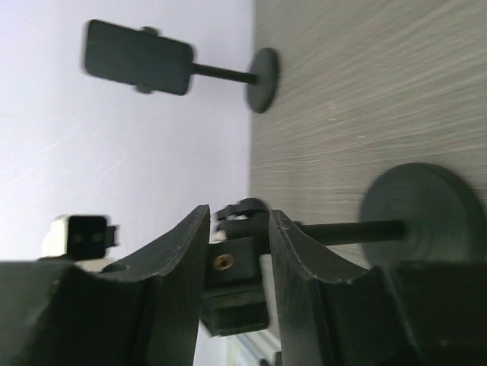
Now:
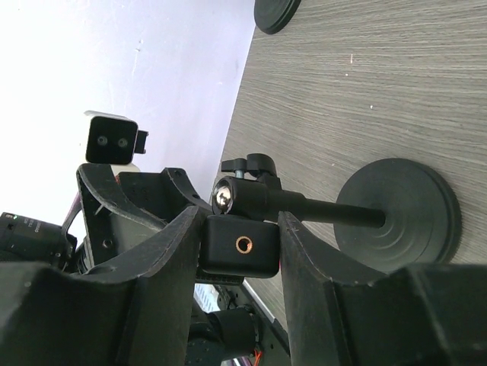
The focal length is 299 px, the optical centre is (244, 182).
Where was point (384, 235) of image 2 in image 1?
[413, 250]
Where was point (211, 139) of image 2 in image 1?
hidden
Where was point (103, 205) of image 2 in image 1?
hidden
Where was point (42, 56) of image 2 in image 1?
[78, 179]
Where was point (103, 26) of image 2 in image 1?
[125, 144]
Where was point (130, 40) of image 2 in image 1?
[148, 149]
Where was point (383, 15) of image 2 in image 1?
[345, 63]
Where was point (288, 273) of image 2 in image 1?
on the gripper
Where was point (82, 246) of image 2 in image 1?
hidden
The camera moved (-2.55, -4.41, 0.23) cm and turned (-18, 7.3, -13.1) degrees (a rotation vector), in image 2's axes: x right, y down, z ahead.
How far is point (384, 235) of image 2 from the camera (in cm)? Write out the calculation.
Match in image 1: (413, 250)
Lens distortion: small
With the camera's turn undone = (413, 250) rotated by (18, -7.3, 13.1) degrees = (353, 183)
Shift in y = 183 - 235 = -52 px
Pixels from centre = 183 - 182 = 1 px
Depth = (focal length * move down - pixels from centre * move ahead) / shift = (299 * (-4.41) - 1 * 0.23) / (-52) = (-1318.59 - 0.23) / (-52) = -1318.82 / (-52) = 25.4 cm
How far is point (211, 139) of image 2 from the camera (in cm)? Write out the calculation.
Match in image 1: hidden, so can't triangulate
Depth ~ 63.2 cm
